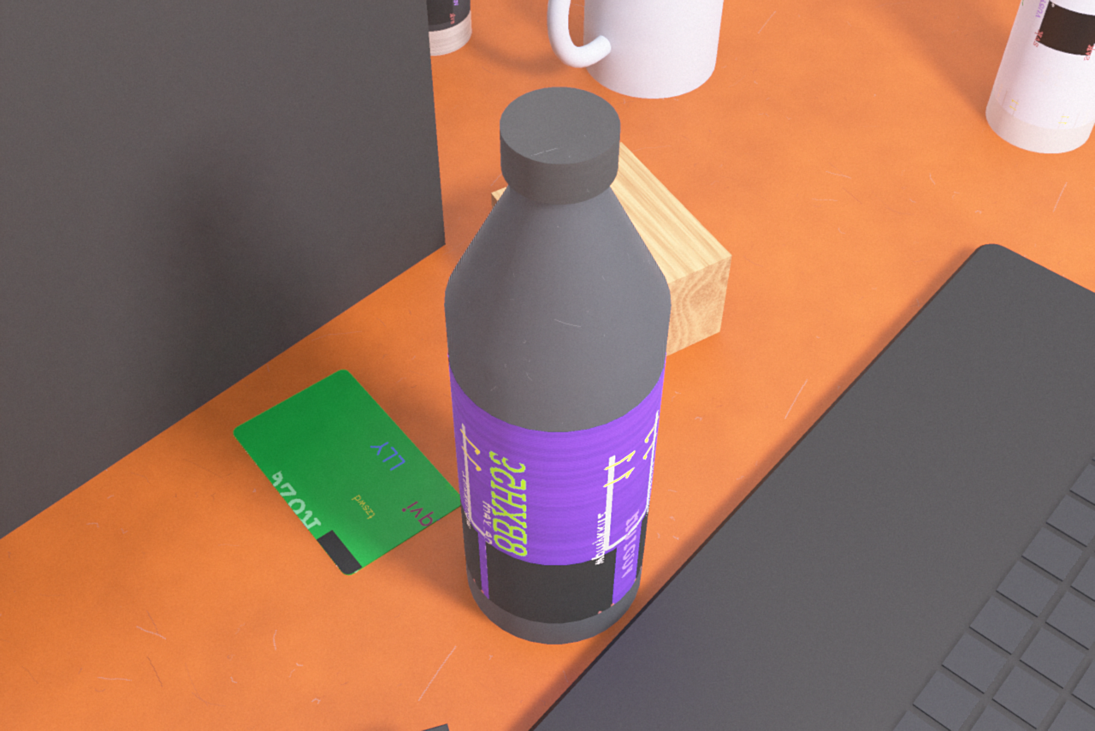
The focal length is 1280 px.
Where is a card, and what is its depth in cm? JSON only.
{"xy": [346, 471], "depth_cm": 49.9}
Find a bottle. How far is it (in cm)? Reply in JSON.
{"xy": [556, 377], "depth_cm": 34.3}
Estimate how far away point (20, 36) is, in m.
0.371
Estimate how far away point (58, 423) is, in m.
0.468
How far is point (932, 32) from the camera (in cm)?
69.0
